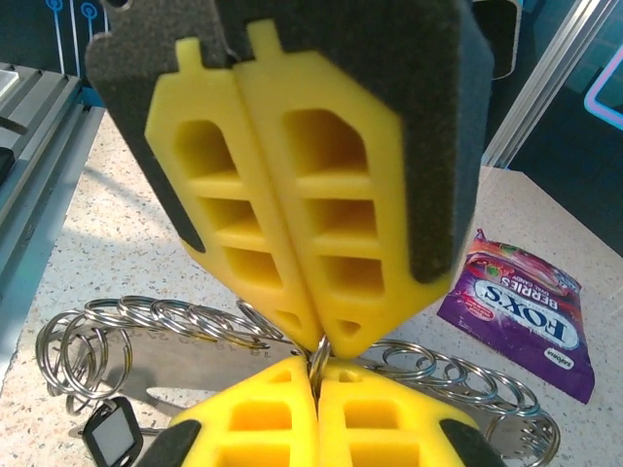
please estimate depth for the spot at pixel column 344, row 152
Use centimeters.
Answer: Roughly 5 centimeters.
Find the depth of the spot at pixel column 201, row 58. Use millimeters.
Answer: Roughly 46 millimeters.
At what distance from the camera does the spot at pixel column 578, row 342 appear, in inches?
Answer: Roughly 13 inches.
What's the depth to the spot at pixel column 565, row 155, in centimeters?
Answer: Roughly 65 centimeters.
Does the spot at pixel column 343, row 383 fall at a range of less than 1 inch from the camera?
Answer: No.
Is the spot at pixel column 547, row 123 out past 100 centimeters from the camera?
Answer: No.
